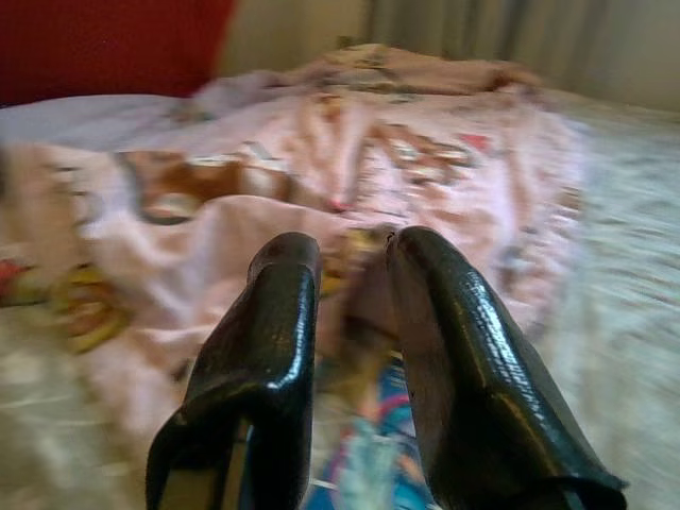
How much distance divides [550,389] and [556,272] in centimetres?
44.1

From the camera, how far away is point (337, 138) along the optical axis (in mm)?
673

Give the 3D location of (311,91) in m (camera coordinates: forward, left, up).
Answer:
(0.882, 0.049, 0.332)

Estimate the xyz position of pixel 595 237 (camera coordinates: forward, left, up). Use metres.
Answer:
(0.570, -0.353, 0.019)

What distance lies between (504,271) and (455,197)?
159 mm

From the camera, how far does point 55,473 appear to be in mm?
261

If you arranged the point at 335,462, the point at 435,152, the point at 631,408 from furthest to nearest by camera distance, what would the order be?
the point at 435,152 > the point at 631,408 > the point at 335,462

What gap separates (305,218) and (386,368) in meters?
0.147

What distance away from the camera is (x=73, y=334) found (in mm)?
326

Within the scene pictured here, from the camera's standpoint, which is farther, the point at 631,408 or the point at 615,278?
the point at 615,278

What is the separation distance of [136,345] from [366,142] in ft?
1.543

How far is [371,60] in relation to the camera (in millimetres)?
1097

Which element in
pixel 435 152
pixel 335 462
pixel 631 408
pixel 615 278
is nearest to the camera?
pixel 335 462

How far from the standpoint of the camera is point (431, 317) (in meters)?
0.069

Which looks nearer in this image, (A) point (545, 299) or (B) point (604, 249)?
(A) point (545, 299)

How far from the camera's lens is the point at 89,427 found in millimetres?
279

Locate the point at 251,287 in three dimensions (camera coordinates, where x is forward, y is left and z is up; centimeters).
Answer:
(7.2, 1.4, -0.6)

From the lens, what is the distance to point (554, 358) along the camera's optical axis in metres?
0.379

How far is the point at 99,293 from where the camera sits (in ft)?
1.129

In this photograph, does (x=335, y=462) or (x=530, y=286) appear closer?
(x=335, y=462)

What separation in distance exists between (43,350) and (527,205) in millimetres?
559

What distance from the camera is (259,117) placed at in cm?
73.0

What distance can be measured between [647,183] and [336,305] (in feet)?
2.470
